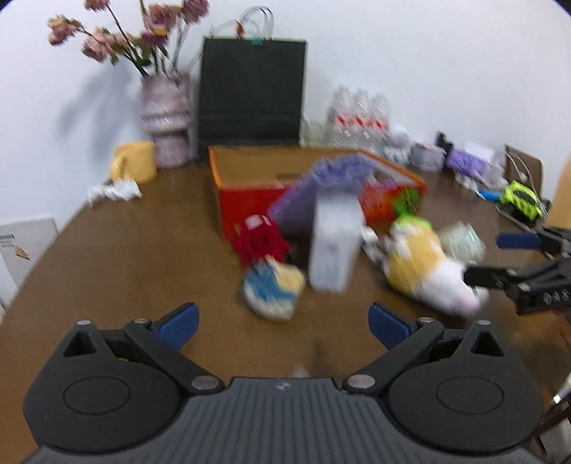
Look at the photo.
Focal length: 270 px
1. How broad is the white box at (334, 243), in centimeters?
4.4 centimeters.
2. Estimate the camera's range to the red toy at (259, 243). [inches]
10.9 inches.
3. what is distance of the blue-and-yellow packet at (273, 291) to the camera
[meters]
0.230 meters.
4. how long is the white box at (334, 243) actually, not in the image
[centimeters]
9.7 centimeters.
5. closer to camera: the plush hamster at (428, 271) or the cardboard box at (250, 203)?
The plush hamster.
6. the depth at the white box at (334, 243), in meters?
0.228 meters.
